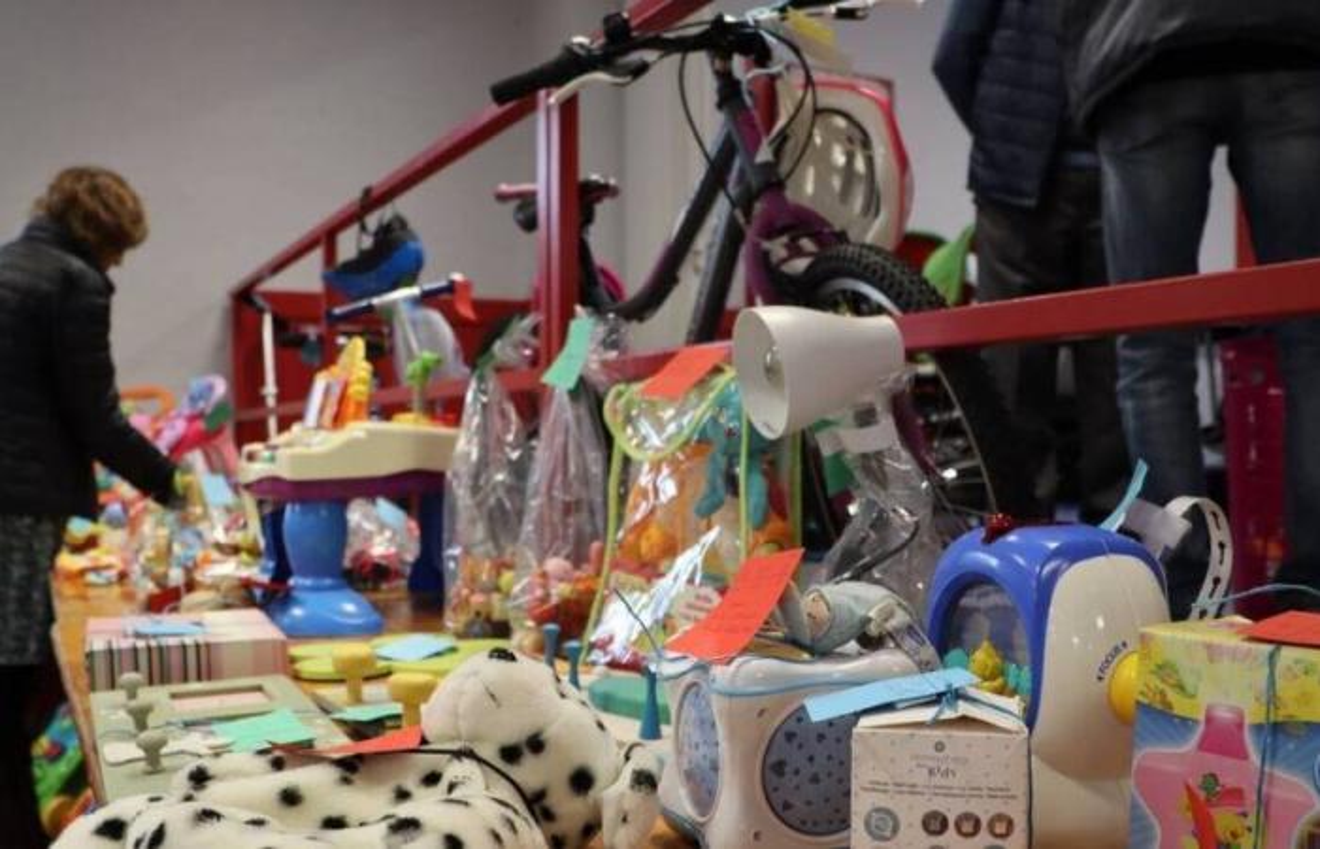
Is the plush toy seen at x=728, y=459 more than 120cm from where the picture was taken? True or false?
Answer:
true
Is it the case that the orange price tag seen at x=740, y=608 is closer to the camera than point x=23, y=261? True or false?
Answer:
true
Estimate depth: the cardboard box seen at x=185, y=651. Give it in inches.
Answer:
That's 85.0in.
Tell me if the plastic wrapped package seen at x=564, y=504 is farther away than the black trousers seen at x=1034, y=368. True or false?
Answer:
false
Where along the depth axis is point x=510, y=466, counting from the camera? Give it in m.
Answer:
Looks like 2.737m.
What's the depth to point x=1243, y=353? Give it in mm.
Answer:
3316mm from the camera.
